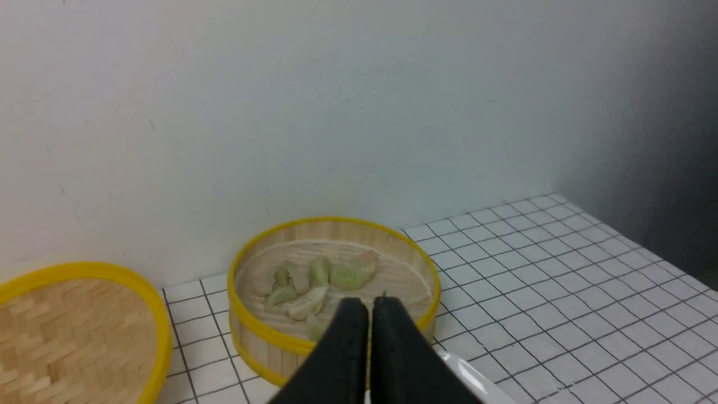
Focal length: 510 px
Range to the surface at (290, 91)? Answer: Depth: 606 mm.
Find any basket. Give the pixel, then the depth in millimeters. Write "null" for anything that's not in the picture. Answer: (246, 330), 552 mm
Distance of the surface at (633, 300) from camera < 500 mm? Answer: No.
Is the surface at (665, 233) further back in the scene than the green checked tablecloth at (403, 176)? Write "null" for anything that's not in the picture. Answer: null
